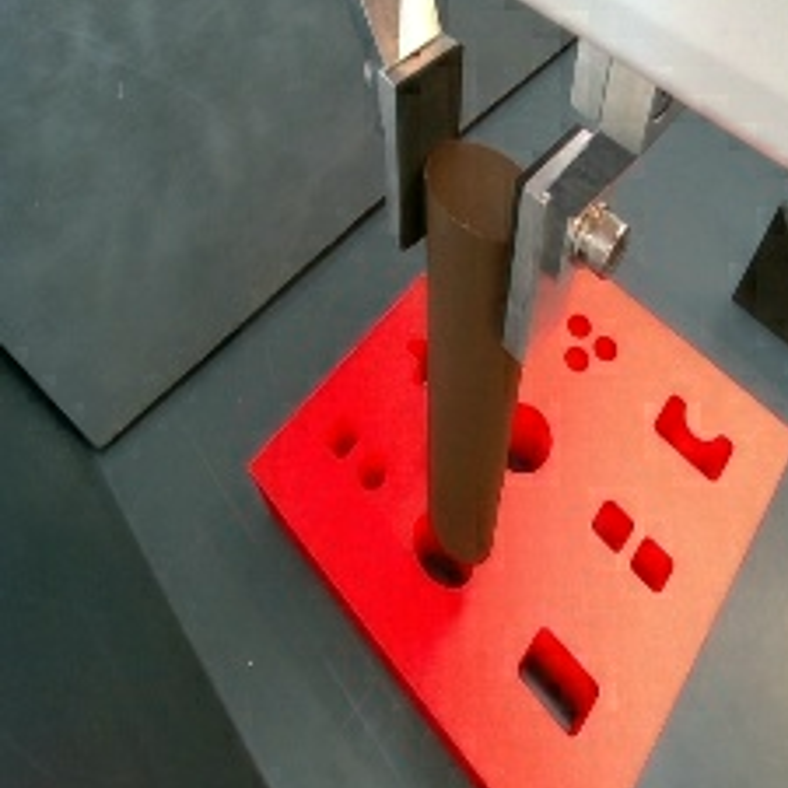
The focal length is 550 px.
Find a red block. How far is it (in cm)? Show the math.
Position in the image: (639, 481)
Edges: (401, 677), (691, 349)
Size in the image = sqrt((691 - 401)^2 + (677 - 349)^2) = 438 px
Actual size ≈ 23.0 cm
Depth = focal length * actual size / size in the image = 550 * 23.0 / 438 = 28.9 cm
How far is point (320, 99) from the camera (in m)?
0.429
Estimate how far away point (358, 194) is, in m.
0.457
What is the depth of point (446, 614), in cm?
28.1
